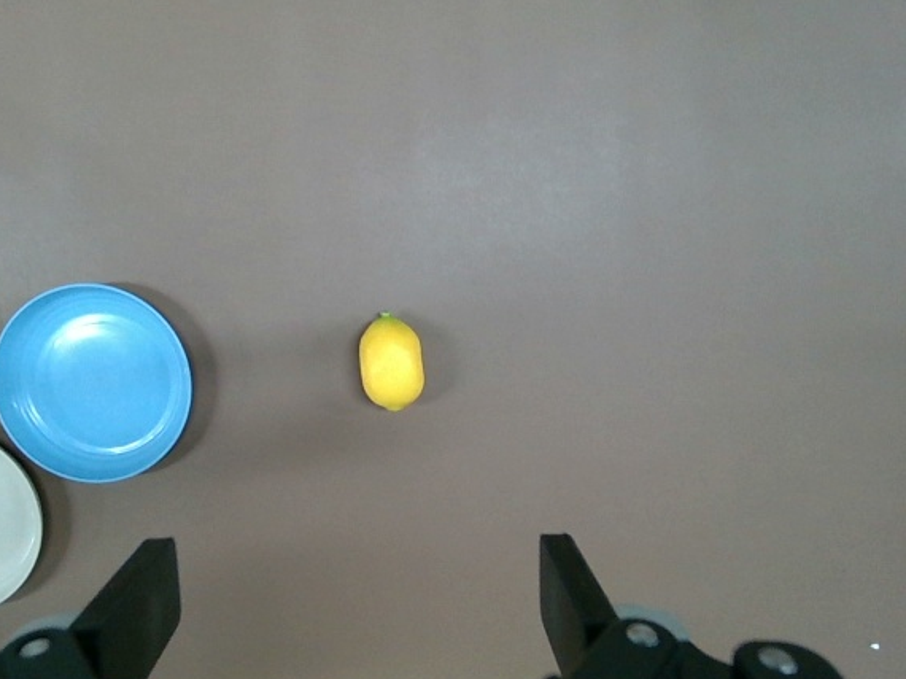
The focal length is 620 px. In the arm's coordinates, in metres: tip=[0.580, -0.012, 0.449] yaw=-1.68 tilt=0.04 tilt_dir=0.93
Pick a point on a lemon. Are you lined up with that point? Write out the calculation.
Lemon: pixel (393, 363)
Spot straight below the gripper: (401, 343)
Offset right in the picture ≈ -0.007 m
Offset up in the picture ≈ -0.017 m
Picture right, in the arm's axes = (cos(yaw), sin(yaw)) = (cos(-1.68), sin(-1.68)) = (-0.109, -0.994)
Picture up, in the arm's axes = (-sin(yaw), cos(yaw)) = (0.994, -0.109)
Move = offset right · picture right + offset up · picture up = -0.007 · (-0.109, -0.994) + (-0.017) · (0.994, -0.109) = (-0.016, 0.009) m
New position = tip + move = (0.580, -0.012) + (-0.016, 0.009) = (0.564, -0.003) m
Length of the move = √((-0.016)² + 0.009²) = 0.018 m
Lined up (within 0.02 m)? 0.018 < 0.02, so yes
